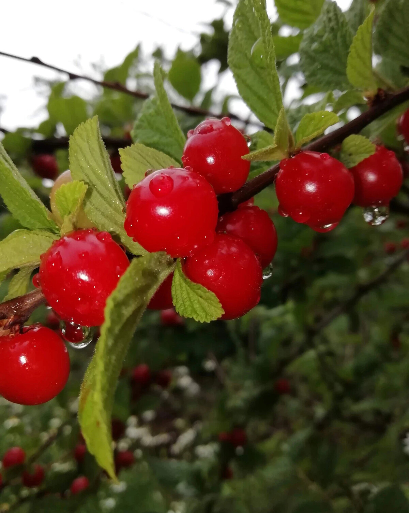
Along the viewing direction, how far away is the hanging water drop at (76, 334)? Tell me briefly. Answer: Looks like 0.098m.
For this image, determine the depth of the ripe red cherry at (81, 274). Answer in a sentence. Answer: The ripe red cherry at (81, 274) sits about 0.082m away.
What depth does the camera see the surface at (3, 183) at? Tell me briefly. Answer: 0.089m, roughly.
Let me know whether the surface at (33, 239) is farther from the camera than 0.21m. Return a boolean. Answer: False
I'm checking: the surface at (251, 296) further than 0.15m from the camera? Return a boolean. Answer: False
